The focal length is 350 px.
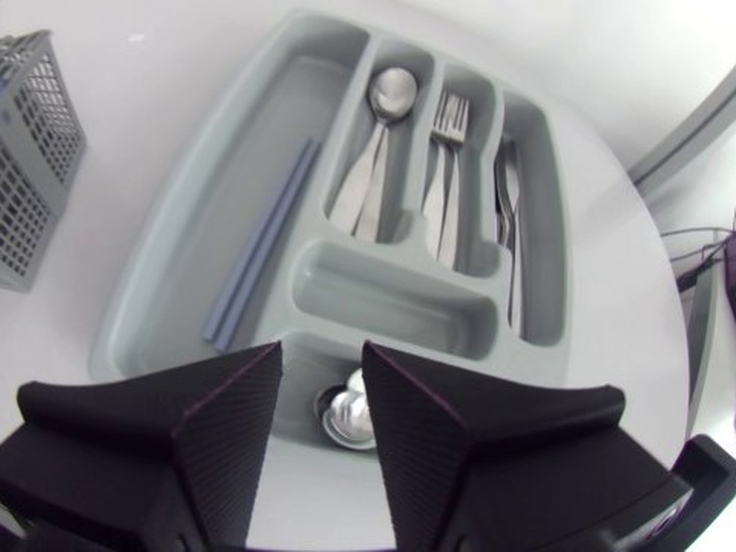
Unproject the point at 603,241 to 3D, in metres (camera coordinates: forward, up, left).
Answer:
(0.347, 0.036, -0.283)

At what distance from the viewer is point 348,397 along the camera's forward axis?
7.50 inches

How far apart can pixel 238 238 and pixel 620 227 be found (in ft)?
1.492

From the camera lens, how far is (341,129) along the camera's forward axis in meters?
0.215

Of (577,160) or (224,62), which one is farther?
(577,160)

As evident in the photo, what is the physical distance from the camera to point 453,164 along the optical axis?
0.970 feet

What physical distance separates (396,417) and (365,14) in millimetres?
511

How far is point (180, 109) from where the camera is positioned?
248 mm

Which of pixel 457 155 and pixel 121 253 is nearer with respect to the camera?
pixel 121 253

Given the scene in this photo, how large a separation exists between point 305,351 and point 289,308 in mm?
33

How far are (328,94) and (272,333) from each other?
23.8cm

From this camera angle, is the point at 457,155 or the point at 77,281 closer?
the point at 77,281

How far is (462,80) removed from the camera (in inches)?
11.87

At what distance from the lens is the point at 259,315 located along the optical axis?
16.8cm

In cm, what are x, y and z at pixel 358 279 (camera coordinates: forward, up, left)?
(21.4, -0.2, 0.6)

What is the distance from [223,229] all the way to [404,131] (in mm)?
181

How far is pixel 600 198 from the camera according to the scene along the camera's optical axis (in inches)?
14.97

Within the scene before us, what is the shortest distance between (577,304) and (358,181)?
237 mm

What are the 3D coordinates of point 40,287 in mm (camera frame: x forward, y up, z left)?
(162, -12, 225)

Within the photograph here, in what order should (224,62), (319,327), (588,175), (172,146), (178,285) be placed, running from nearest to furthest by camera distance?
(319,327) → (178,285) → (172,146) → (224,62) → (588,175)

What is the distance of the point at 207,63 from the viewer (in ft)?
0.910

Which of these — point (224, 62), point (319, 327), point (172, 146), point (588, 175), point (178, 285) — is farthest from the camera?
point (588, 175)

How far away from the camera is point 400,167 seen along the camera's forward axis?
266mm
